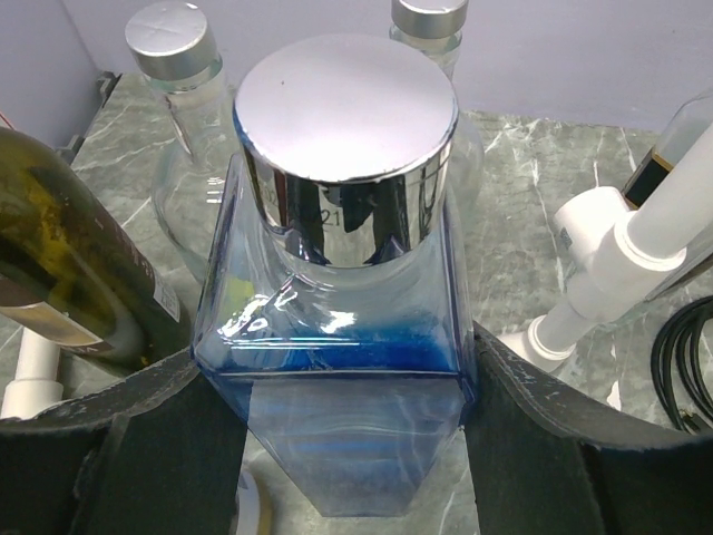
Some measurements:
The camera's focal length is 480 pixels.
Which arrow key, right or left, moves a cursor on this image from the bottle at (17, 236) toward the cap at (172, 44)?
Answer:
right
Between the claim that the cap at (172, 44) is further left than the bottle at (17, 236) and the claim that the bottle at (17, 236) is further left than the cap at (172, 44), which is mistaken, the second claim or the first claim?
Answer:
the first claim
